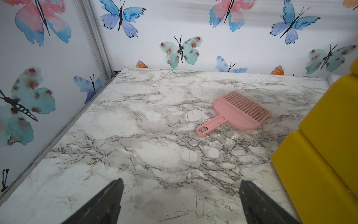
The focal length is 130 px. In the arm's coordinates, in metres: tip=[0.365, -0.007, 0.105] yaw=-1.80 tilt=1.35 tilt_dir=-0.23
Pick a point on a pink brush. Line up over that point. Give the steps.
Pink brush: pixel (236, 114)
Where the gripper would land: (178, 221)
Error right in the picture ≈ 0.131 m
Error up in the picture ≈ 0.184 m
Picture right, in the arm's axes = (cos(yaw), sin(yaw)) = (cos(-1.80), sin(-1.80)) = (-0.227, -0.974)
Picture up, in the arm's axes = (-sin(yaw), cos(yaw)) = (0.974, -0.227)
Move = error right · picture right + error up · picture up = 0.131 · (-0.227, -0.974) + 0.184 · (0.974, -0.227) = (0.149, -0.169) m
New position = tip + move = (0.365, -0.007) + (0.149, -0.169) = (0.514, -0.176) m
Distance to move = √(0.149² + (-0.169)²) = 0.225 m
Lined up already (within 0.02 m)? 0.225 ≥ 0.02, so no
